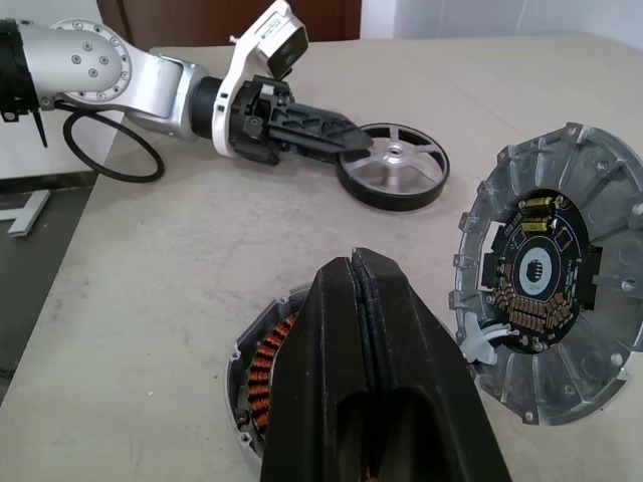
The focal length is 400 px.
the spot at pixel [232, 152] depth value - 31.2 centimetres
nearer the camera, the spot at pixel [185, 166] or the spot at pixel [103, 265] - the spot at pixel [103, 265]
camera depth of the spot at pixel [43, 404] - 17.5 centimetres
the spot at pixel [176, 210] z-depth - 28.3 centimetres
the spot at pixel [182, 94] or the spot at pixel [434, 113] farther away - the spot at pixel [434, 113]
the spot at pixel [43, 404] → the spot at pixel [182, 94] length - 21.4 centimetres
